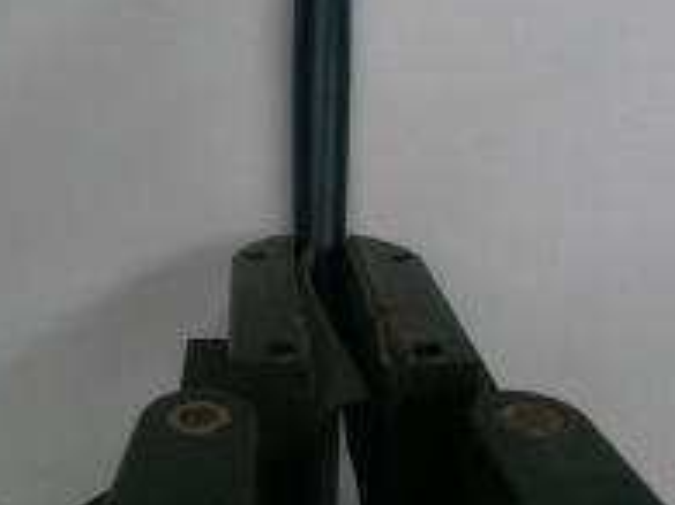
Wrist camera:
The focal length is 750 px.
Q1. I want to know how far the spot at pixel (323,178) is from the camera. Answer in mm.
A1. 104 mm.

Q2. Along the optical axis, what's the offset from the spot at pixel (185,416) to the spot at pixel (199,143) (mm)?
A2. 40 mm.

Q3. please estimate depth for the brush at (316,112)
Answer in mm.
A3. 107 mm.

Q4. depth from camera for the spot at pixel (347,402)
Answer in mm.
A4. 86 mm.

